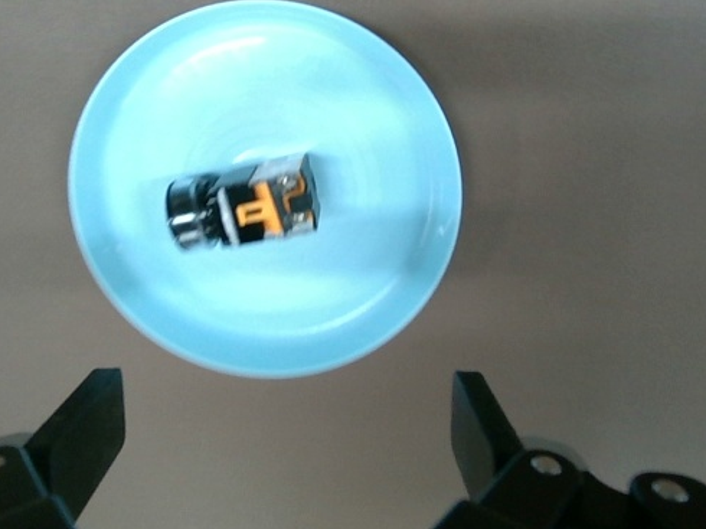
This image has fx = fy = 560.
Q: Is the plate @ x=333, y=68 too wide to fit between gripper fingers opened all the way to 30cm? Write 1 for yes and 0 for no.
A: 0
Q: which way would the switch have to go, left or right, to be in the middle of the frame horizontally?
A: Right.
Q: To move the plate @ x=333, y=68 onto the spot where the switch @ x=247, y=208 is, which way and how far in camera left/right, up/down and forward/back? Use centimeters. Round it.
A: Left by 4cm / down by 6cm / back by 1cm.
